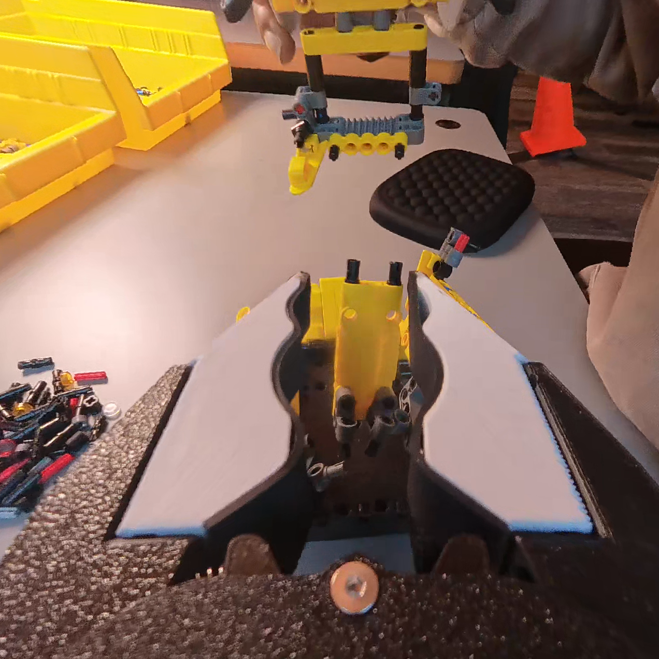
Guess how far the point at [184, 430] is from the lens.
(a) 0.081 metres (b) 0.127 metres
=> a
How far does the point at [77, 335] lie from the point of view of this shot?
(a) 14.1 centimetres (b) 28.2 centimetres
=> b
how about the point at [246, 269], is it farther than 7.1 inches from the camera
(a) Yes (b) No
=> a
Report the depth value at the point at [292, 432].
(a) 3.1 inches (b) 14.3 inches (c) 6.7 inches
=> a
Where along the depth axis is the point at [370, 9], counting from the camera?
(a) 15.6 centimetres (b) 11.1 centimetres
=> a
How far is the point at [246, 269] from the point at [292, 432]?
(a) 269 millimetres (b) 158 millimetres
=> a
